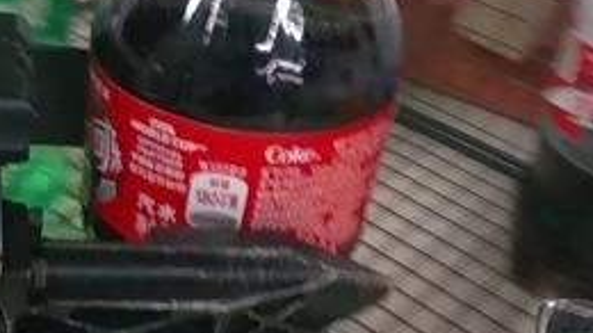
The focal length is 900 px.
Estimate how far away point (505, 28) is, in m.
0.393
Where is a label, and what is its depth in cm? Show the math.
Pixel: (165, 167)
Endpoints: (90, 149), (371, 186)
Apparent size = √((371 - 90)² + (186 - 149)²) = 283 px
Actual size ≈ 5.9 cm
Depth = focal length × actual size / apparent size = 900 × 5.9 / 283 = 18.8 cm
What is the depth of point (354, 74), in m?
0.171
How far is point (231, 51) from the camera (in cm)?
16.5
